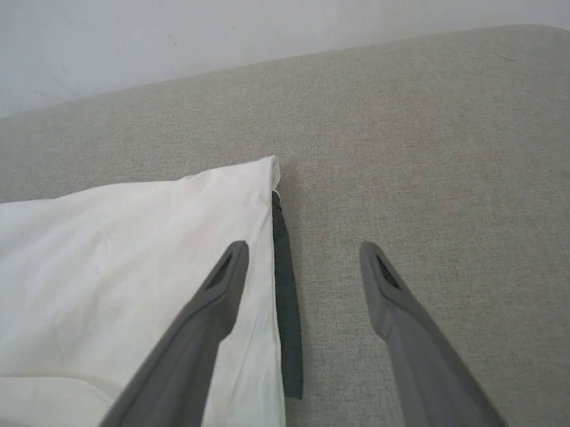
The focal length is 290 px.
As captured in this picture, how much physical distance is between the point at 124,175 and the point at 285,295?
0.687ft

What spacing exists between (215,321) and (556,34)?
47.9 centimetres

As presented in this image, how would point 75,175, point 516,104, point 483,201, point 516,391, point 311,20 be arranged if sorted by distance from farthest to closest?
point 311,20 > point 75,175 > point 516,104 > point 483,201 > point 516,391

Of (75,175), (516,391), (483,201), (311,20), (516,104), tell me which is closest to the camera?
(516,391)

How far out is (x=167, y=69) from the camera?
0.534m

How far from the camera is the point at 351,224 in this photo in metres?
0.215

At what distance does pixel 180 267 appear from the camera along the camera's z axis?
212mm

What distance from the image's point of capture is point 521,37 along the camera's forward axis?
0.311 metres

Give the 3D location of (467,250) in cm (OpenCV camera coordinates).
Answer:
(12.1, 2.5, 18.8)

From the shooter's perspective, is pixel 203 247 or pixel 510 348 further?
pixel 203 247

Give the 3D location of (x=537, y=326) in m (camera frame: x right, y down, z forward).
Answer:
(0.145, 0.065, 0.157)

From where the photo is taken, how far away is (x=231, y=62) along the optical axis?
51.4 centimetres

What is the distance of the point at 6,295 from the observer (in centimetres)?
25.3

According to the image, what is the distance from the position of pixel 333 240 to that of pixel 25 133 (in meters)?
0.461

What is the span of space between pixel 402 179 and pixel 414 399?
188mm

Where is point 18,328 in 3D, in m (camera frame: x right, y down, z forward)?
(-0.205, 0.089, 0.230)

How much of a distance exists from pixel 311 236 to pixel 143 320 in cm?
13.0

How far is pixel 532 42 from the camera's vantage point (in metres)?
0.301

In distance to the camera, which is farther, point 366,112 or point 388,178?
point 366,112

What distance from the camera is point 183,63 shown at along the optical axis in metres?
0.521

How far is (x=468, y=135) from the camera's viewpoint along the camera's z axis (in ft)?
0.778

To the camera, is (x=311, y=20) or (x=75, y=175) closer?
(x=75, y=175)

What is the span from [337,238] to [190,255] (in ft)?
0.346
